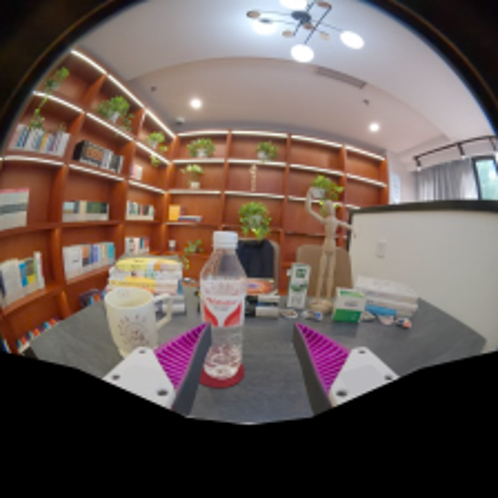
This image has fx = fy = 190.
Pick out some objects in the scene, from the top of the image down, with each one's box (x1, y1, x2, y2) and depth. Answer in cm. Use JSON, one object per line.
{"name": "green potted plant", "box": [147, 131, 165, 149], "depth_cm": 185.7}
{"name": "green potted plant", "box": [187, 138, 216, 158], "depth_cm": 223.7}
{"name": "green potted plant", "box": [256, 140, 278, 162], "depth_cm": 222.5}
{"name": "green potted plant", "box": [180, 165, 205, 189], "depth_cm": 235.1}
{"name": "green potted plant", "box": [311, 176, 345, 216], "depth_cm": 221.2}
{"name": "wooden mannequin figure", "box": [305, 189, 356, 313], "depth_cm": 54.1}
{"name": "green potted plant", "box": [238, 202, 271, 240], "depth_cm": 228.5}
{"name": "clear plastic water bottle", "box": [200, 231, 247, 380], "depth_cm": 23.1}
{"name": "chair", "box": [238, 238, 280, 289], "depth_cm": 115.5}
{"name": "green potted plant", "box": [182, 240, 205, 269], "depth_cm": 256.4}
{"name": "chair", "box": [296, 245, 353, 298], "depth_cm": 114.9}
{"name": "green and white box", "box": [287, 262, 311, 309], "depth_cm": 54.3}
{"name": "white mug", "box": [104, 287, 171, 358], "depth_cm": 22.8}
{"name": "green and white box", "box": [331, 287, 367, 322], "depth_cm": 45.7}
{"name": "red round coaster", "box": [200, 365, 245, 389], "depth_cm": 24.6}

